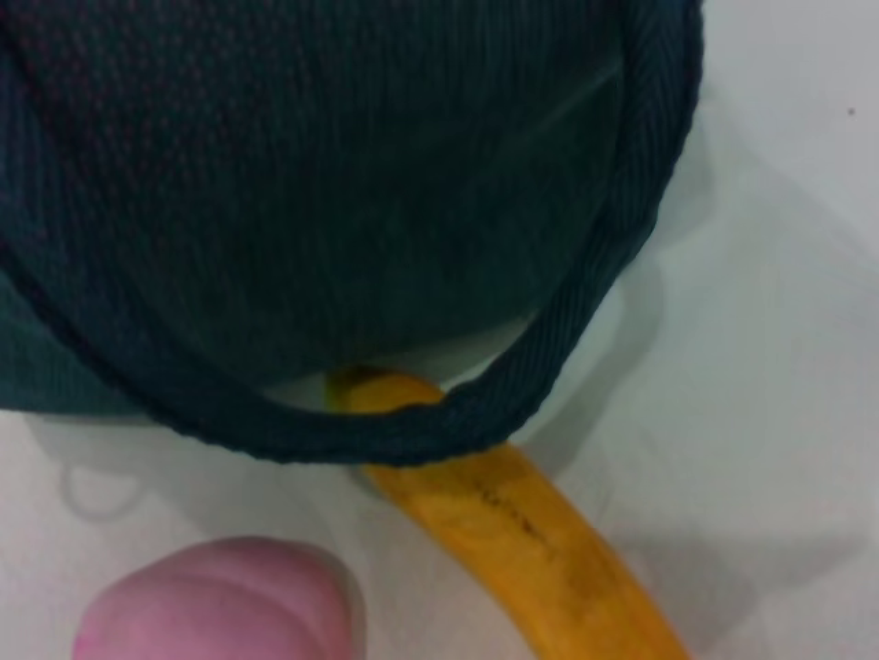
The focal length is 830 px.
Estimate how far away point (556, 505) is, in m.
0.230
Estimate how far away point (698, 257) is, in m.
0.291
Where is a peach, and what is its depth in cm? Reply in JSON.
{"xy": [221, 600], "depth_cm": 20.8}
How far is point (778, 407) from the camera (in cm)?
26.6
